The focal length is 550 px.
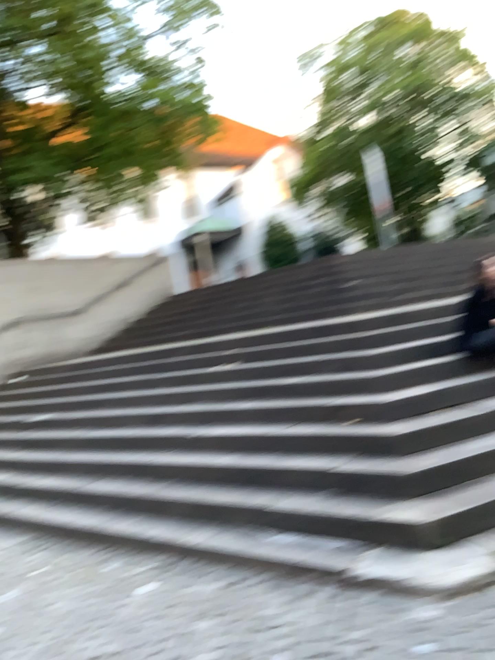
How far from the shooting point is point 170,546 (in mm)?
3643

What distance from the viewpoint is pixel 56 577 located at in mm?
3594

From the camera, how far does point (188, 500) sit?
414 centimetres

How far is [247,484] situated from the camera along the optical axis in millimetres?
3943

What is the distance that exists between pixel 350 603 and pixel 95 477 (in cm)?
289

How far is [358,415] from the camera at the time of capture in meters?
4.13

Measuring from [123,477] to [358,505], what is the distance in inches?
89.6

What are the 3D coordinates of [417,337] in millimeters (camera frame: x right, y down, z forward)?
(1528, 133, 4949)

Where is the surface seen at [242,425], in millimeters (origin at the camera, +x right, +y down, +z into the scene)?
(-33, 852, 4609)

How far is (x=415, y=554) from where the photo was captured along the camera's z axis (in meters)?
2.83

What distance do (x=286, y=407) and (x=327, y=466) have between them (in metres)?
0.99

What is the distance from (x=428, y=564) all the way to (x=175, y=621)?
4.21 feet

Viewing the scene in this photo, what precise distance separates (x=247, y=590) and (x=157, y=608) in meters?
0.49

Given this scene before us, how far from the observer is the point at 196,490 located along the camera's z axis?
4191 millimetres

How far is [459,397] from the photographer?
4047 mm

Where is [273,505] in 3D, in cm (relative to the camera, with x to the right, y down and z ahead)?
(18, 119, 362)

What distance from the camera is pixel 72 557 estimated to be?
3873 millimetres
